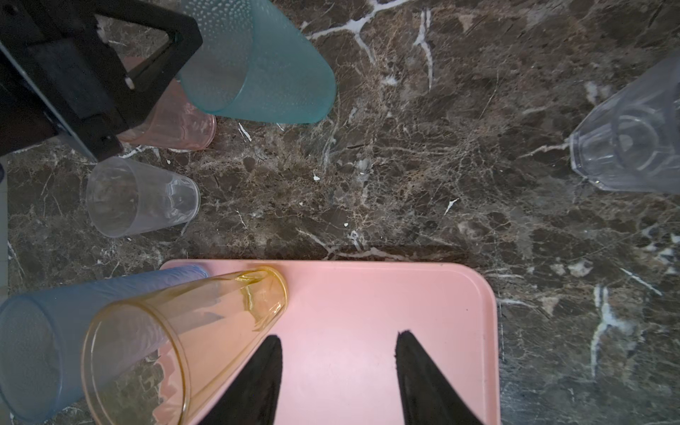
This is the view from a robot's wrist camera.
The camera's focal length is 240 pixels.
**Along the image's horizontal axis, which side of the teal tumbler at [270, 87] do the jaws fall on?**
right

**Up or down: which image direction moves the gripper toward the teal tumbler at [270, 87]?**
up

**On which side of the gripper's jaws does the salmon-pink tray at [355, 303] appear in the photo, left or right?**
right

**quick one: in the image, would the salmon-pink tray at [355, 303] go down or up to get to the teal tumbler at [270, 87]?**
up

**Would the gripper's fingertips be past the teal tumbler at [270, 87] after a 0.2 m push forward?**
yep

